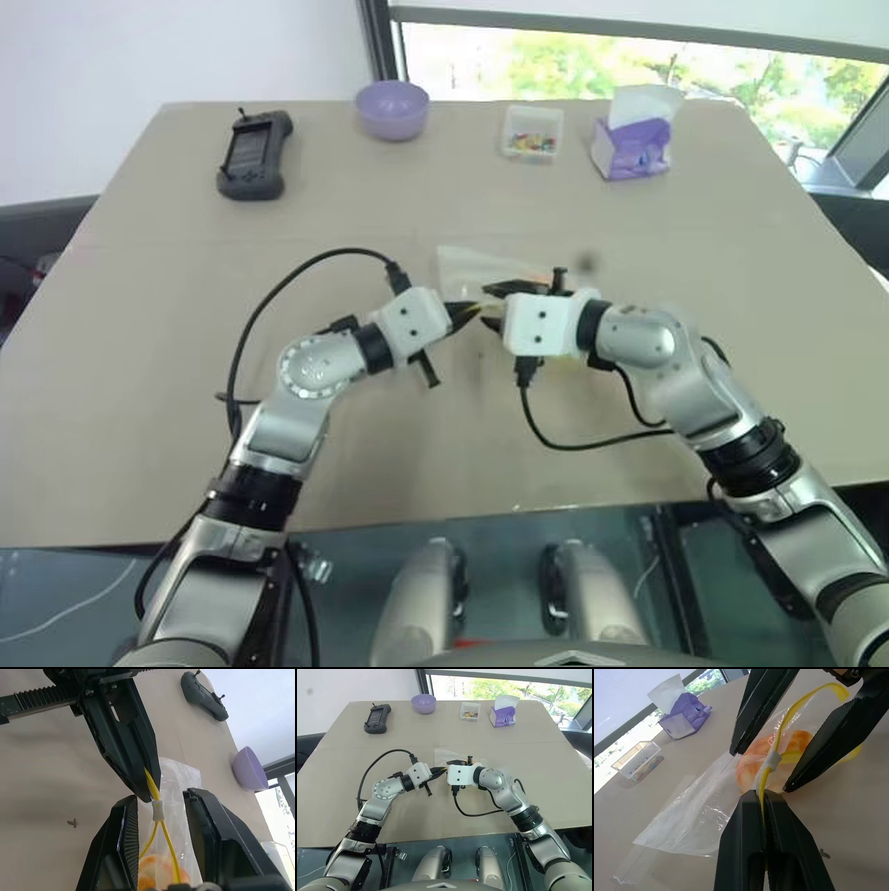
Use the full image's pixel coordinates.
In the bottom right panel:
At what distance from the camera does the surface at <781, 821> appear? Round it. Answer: 3 inches.
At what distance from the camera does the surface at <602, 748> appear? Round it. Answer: 25 inches.
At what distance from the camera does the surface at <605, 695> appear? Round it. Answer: 25 inches.
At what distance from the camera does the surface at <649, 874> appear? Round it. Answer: 8 inches.
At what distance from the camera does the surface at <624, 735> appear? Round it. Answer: 27 inches.
